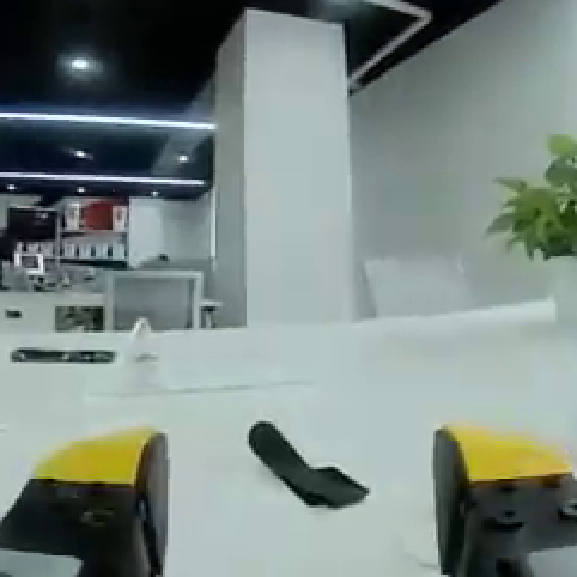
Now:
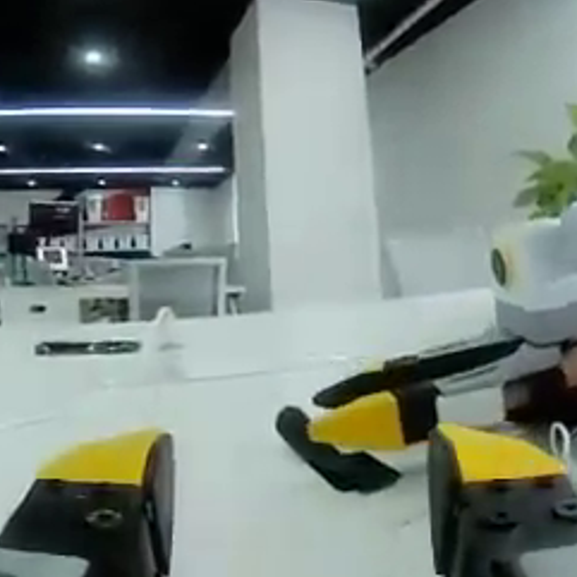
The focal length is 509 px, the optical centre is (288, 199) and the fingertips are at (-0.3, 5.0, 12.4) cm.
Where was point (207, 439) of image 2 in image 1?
[184, 451]
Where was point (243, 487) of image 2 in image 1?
[221, 497]
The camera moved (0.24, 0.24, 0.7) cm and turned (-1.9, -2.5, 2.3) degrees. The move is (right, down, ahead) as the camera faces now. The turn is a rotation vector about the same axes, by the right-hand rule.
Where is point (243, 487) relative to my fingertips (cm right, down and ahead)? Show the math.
Same point in image 1: (221, 497)
Lens distortion: too large to triangulate
Estimated depth ≈ 22.6 cm
Right of the camera ≈ -2.3 cm
Down from the camera ≈ 14.4 cm
Offset = (right, down, depth) - fingertips = (-2.3, 14.4, 22.6) - (-0.3, 5.0, 12.4) = (-2.0, 9.4, 10.2) cm
Is that point where the fingertips would close? no
